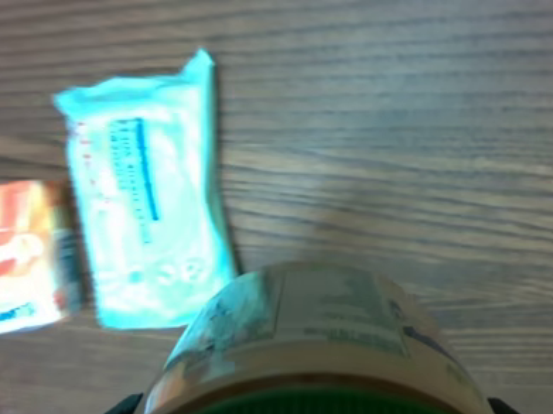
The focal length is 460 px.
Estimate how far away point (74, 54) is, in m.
0.236
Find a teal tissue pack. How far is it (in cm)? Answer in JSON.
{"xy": [142, 119], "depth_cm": 21.4}
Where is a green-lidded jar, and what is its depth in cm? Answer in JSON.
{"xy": [314, 409], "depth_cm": 6.2}
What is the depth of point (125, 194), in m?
0.221
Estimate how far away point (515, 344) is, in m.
0.244
